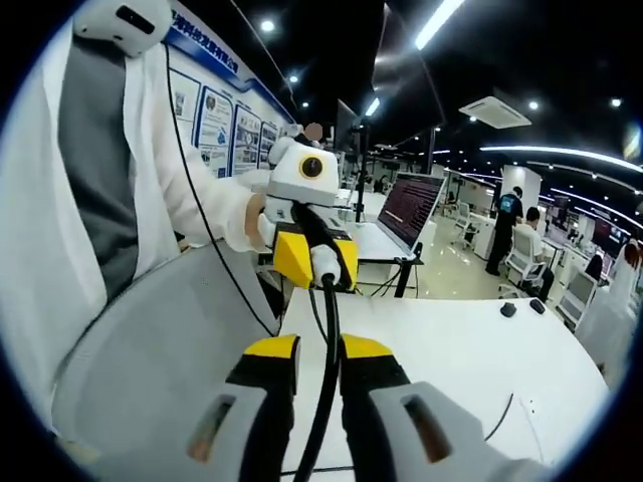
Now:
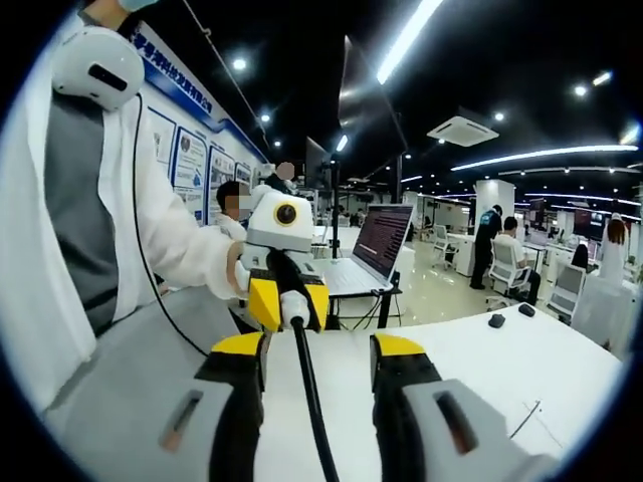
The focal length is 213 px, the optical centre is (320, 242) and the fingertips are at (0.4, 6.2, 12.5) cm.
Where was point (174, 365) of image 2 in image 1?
[195, 328]
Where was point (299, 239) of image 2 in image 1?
[325, 193]
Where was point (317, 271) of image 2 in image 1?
[344, 227]
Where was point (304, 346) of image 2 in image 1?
[334, 307]
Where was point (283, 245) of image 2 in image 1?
[308, 199]
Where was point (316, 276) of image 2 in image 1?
[343, 231]
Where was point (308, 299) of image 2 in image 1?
[339, 255]
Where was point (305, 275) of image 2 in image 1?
[332, 230]
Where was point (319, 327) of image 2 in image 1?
[351, 284]
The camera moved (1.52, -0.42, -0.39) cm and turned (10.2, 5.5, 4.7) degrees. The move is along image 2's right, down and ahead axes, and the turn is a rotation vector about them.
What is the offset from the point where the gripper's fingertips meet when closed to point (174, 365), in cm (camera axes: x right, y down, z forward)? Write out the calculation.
Match in image 1: (195, 328)
Lens distortion: too large to triangulate
Depth by eye ≈ 21.8 cm
Right of the camera ≈ -21.7 cm
Down from the camera ≈ 18.2 cm
Offset = (right, down, depth) − fingertips = (-21.7, 18.2, 21.8) − (0.4, 6.2, 12.5) = (-22.1, 12.0, 9.3) cm
Is that point where the fingertips would close? no
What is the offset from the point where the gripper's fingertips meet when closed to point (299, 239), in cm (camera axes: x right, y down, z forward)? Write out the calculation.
Match in image 1: (325, 193)
Lens distortion: small
Corrected for the turn = (325, 193) rotated by (-10.2, -5.5, -4.7) degrees = (302, 232)
Shift in y = 232 − 239 = -7 px, too small to triangulate
Depth by eye ≈ 24.7 cm
Right of the camera = (x − centre x) × depth ÷ focal length = (299 − 320) × 24.7 ÷ 213 = -2.4 cm
Down from the camera = (y − centre y) × depth ÷ focal length = (239 − 242) × 24.7 ÷ 213 = -0.3 cm
Offset = (right, down, depth) − fingertips = (-2.4, -0.3, 24.7) − (0.4, 6.2, 12.5) = (-2.8, -6.5, 12.2) cm
Is that point where the fingertips would close? no
